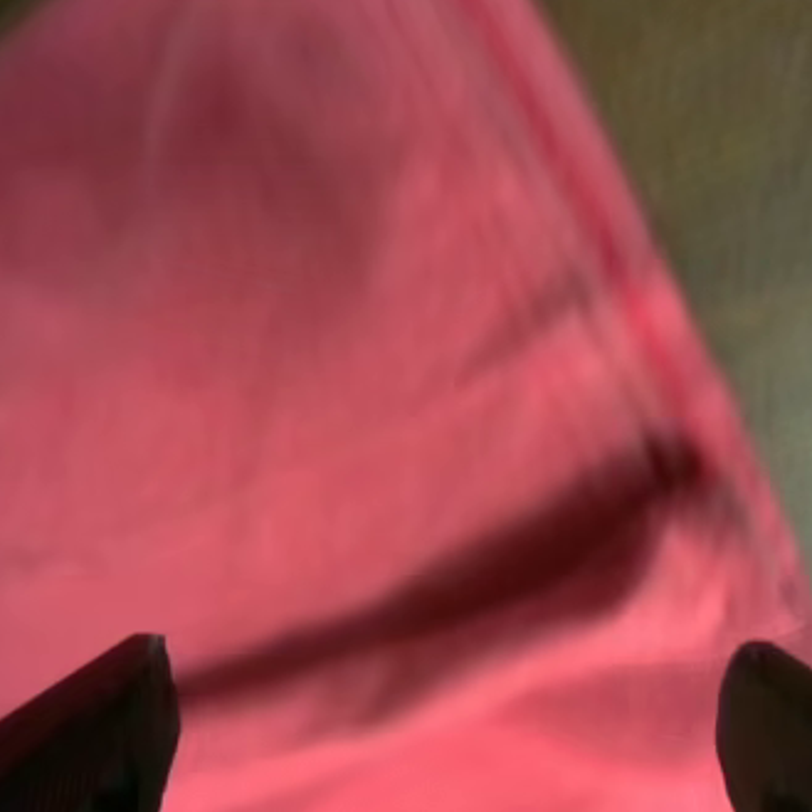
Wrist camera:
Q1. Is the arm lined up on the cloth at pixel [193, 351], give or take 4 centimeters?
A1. nope

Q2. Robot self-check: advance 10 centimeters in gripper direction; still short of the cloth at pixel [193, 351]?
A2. yep

